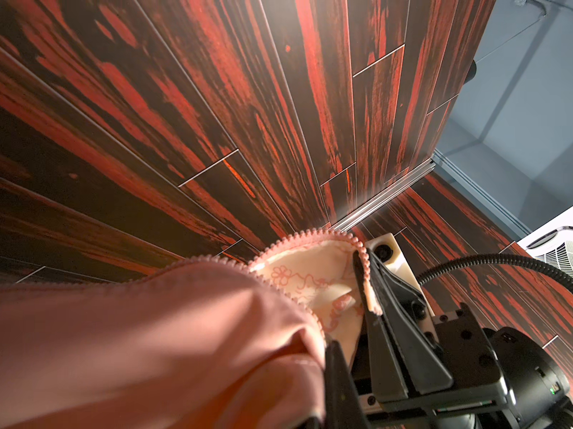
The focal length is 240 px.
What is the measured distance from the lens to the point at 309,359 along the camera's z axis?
7.9cm

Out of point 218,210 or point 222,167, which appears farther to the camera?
point 218,210

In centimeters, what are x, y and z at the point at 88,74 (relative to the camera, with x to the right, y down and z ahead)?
(-19.1, -12.8, 27.0)

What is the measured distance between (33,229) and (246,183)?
0.29m

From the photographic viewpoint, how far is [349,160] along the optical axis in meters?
0.58

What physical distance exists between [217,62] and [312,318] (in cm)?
31.2

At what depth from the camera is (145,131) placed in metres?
0.33

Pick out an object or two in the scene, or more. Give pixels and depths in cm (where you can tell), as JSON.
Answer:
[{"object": "zipper teeth", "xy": [306, 234], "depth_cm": 14.1}, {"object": "jacket", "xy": [151, 334]}]

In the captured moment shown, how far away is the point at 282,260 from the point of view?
0.15 m

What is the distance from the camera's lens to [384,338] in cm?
12.8

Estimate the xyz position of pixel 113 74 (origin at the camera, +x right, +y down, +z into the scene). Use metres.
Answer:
(-0.174, -0.134, 0.278)

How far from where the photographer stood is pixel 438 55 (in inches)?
18.06

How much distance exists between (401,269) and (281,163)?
12.64 inches

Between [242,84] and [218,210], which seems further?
[218,210]

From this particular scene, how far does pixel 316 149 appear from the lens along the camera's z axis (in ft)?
1.62

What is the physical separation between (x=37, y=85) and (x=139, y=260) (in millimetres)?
312

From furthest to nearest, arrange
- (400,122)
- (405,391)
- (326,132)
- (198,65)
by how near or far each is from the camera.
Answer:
(400,122)
(326,132)
(198,65)
(405,391)

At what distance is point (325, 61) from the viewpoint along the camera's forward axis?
1.196ft
